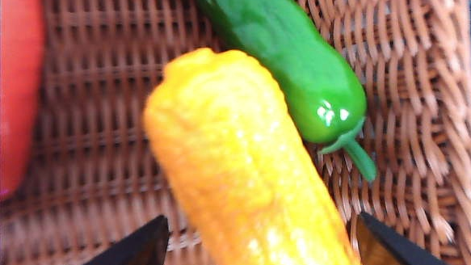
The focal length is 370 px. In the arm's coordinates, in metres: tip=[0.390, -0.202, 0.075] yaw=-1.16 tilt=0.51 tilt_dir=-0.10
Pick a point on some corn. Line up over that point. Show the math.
Corn: pixel (250, 208)
Going straight down, the gripper lands at: (266, 223)
Gap right in the image ~ -0.007 m
Gap up in the image ~ 0.006 m
Image right, in the arm's axes = (cos(yaw), sin(yaw)) = (cos(-1.16), sin(-1.16)) = (0.399, -0.917)
Image up, in the arm's axes = (-sin(yaw), cos(yaw)) = (0.917, 0.399)
Move = gap right * image right + gap up * image up = -0.007 * (0.399, -0.917) + 0.006 * (0.917, 0.399) = (0.003, 0.009) m
Goal = tip + move = (0.390, -0.202) + (0.003, 0.009) = (0.393, -0.193) m
Distance to move = sqrt(0.003**2 + 0.009**2) = 0.009 m
Lined up before moving (within 0.02 m)? 0.009 < 0.02, so yes
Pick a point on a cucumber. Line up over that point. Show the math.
Cucumber: pixel (274, 30)
Going straight down, the gripper lands at: (266, 223)
Gap right in the image ~ 0.006 m
Gap up in the image ~ 0.069 m
Image right, in the arm's axes = (cos(yaw), sin(yaw)) = (cos(-1.16), sin(-1.16)) = (0.399, -0.917)
Image up, in the arm's axes = (-sin(yaw), cos(yaw)) = (0.917, 0.399)
Move = gap right * image right + gap up * image up = 0.006 * (0.399, -0.917) + 0.069 * (0.917, 0.399) = (0.066, 0.022) m
Goal = tip + move = (0.390, -0.202) + (0.066, 0.022) = (0.456, -0.180) m
Distance to move = sqrt(0.066**2 + 0.022**2) = 0.070 m
Lined up before moving (within 0.02 m)? 0.070 >= 0.02, so no
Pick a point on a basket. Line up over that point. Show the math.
Basket: pixel (104, 102)
Going straight down, the gripper lands at: (266, 223)
Gap right in the image ~ -0.057 m
Gap up in the image ~ 0.045 m
Image right, in the arm's axes = (cos(yaw), sin(yaw)) = (cos(-1.16), sin(-1.16)) = (0.399, -0.917)
Image up, in the arm's axes = (-sin(yaw), cos(yaw)) = (0.917, 0.399)
Move = gap right * image right + gap up * image up = -0.057 * (0.399, -0.917) + 0.045 * (0.917, 0.399) = (0.019, 0.070) m
Goal = tip + move = (0.390, -0.202) + (0.019, 0.070) = (0.409, -0.132) m
Distance to move = sqrt(0.019**2 + 0.070**2) = 0.073 m
Lined up before moving (within 0.02 m)? 0.073 >= 0.02, so no
